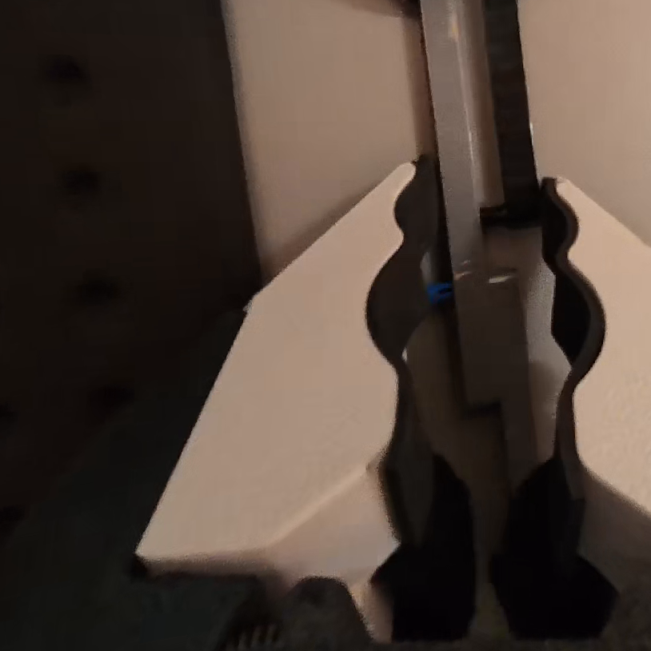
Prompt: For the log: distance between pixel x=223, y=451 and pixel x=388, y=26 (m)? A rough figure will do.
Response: approximately 0.11 metres

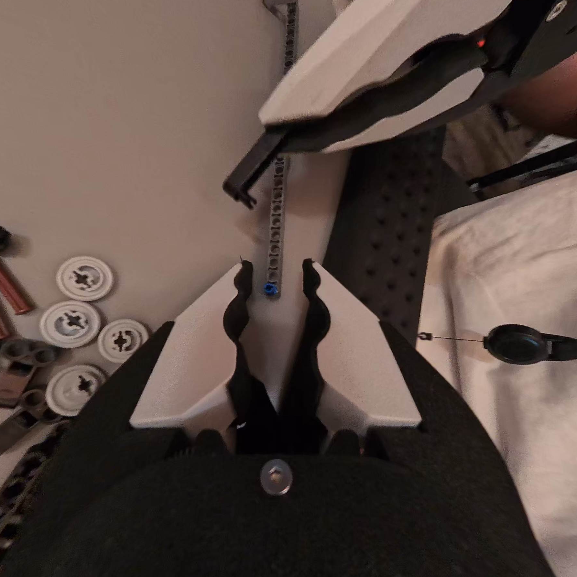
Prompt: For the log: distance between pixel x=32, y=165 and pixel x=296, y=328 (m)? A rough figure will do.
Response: approximately 0.15 metres

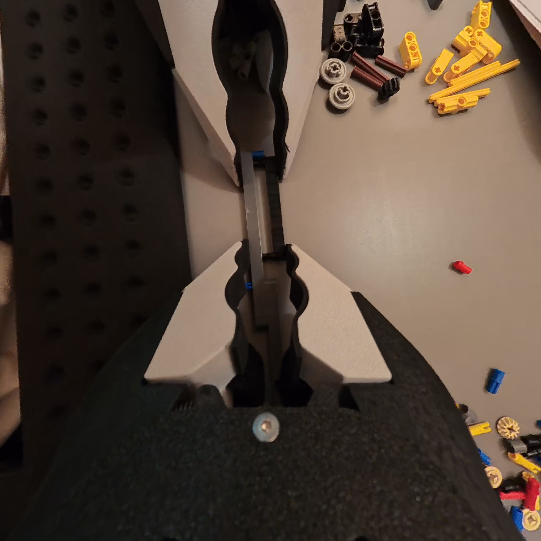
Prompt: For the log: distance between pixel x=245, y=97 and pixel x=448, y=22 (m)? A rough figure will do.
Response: approximately 0.16 metres

